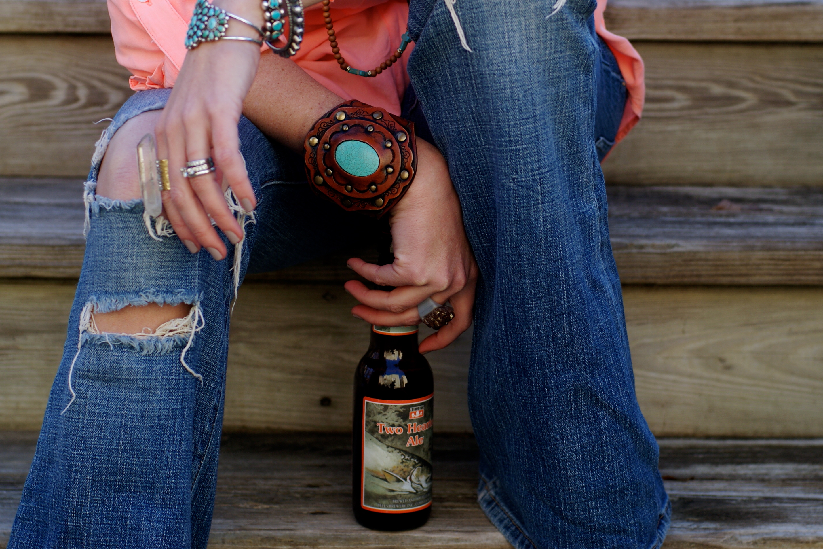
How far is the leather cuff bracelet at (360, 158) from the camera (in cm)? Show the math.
Edges: (359, 101), (359, 212)
Real size ~ 8.5 cm
Size in the image = 212 - 101 = 111 px
Focal length ~ 2320 px
Distance = focal length * real size / size in the image = 2320 * 8.5 / 111 = 177.7 cm
